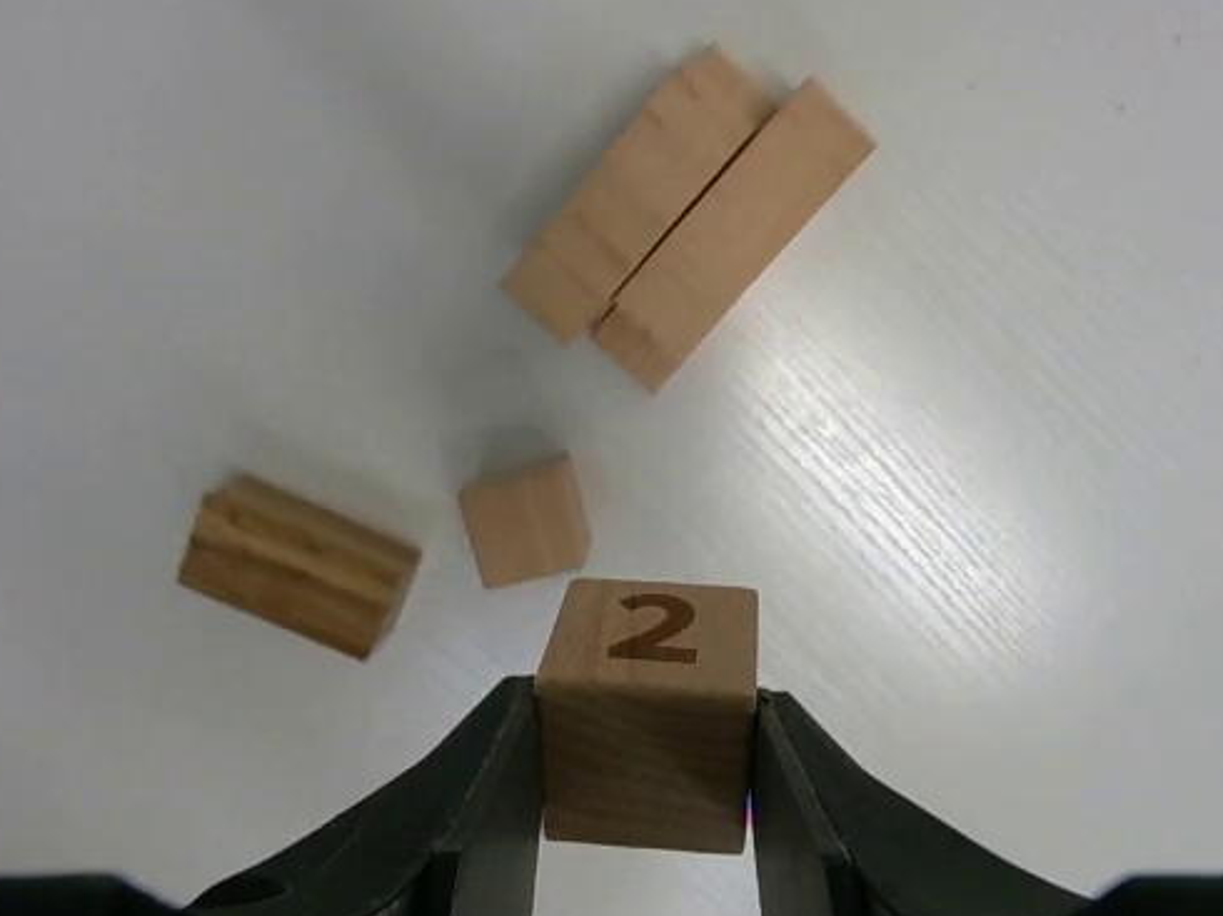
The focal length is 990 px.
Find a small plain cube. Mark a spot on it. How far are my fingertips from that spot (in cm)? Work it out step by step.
Where the fingertips would meet: at (641, 704), depth: about 14.9 cm
Small plain cube: at (525, 517), depth: about 27.5 cm
Ahead = object depth - fingertip depth = 27.5 - 14.9 = 12.6 cm
Right of the fingertips: about -3.5 cm
Down from the fingertips: about -3.4 cm
Total distance = sqrt(ahead^2 + right^2 + down^2) = sqrt(12.6^2 + (-3.5)^2 + (-3.4)^2) = 13.5 cm
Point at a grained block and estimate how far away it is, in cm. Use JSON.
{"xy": [300, 565], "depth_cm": 27.9}
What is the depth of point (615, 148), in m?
0.250
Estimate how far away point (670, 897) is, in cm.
33.9
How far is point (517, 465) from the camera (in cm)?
29.9
